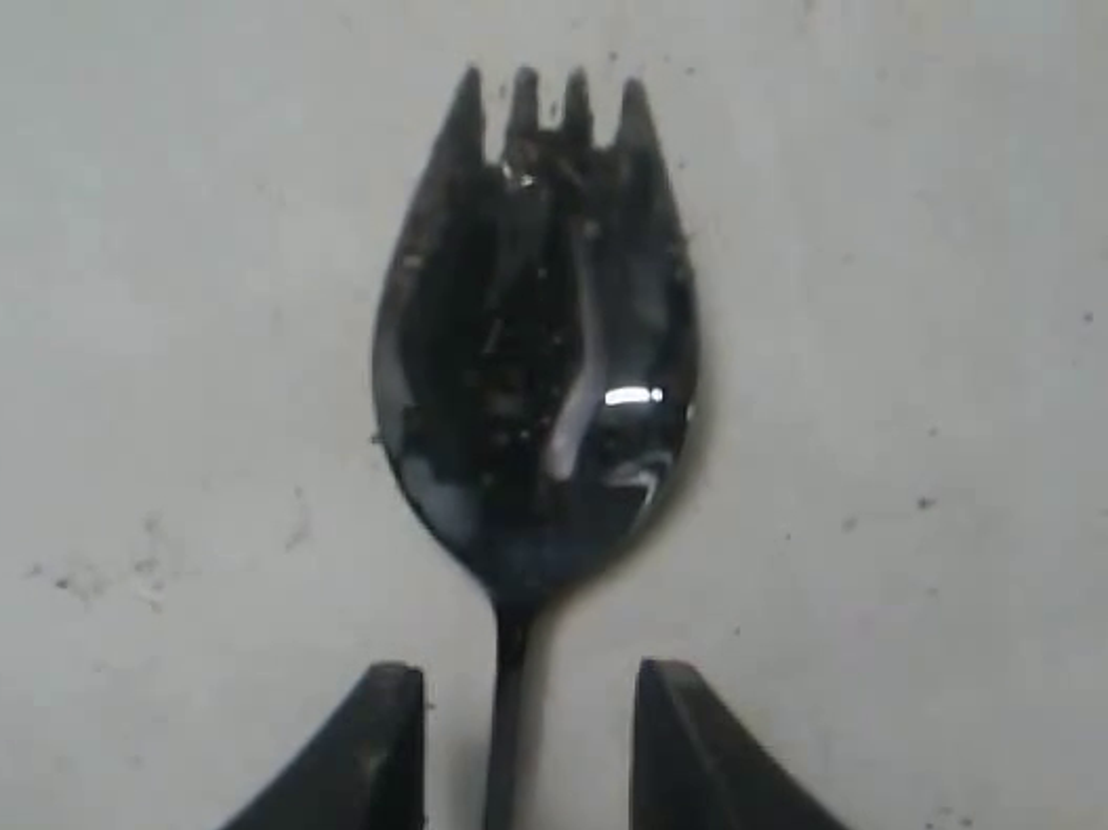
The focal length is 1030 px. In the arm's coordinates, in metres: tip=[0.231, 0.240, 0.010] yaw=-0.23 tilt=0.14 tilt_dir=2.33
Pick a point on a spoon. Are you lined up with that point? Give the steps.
Spoon: at (535, 326)
Going straight down, the gripper lands at: (547, 651)
Offset right in the picture ≈ -0.002 m
Offset up in the picture ≈ 0.046 m
Picture right, in the arm's axes = (cos(yaw), sin(yaw)) = (cos(-0.23), sin(-0.23)) = (0.974, -0.228)
Picture up, in the arm's axes = (-sin(yaw), cos(yaw)) = (0.228, 0.974)
Move = offset right × picture right + offset up × picture up = -0.002 × (0.974, -0.228) + 0.046 × (0.228, 0.974) = (0.009, 0.045) m
Goal = tip + move = (0.231, 0.240) + (0.009, 0.045) = (0.240, 0.285) m
Distance to move = √(0.009² + 0.045²) = 0.046 m
Lined up (within 0.02 m)? 0.046 ≥ 0.02, so no
